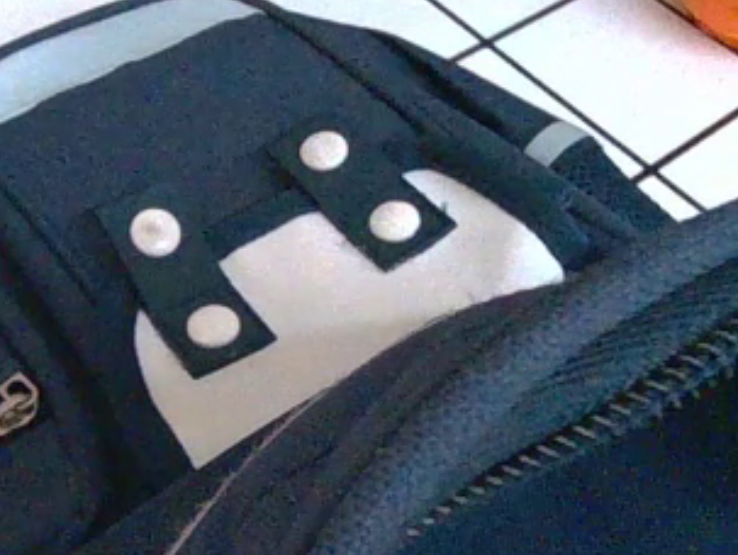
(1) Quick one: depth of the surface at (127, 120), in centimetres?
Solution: 29.4 centimetres.
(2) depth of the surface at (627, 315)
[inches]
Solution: 3.0 inches.
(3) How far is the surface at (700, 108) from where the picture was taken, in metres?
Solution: 0.475 metres.
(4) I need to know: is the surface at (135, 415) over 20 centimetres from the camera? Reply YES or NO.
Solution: YES.
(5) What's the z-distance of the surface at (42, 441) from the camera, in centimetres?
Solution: 24.0 centimetres.
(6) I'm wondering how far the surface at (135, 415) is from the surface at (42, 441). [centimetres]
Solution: 2.6 centimetres.
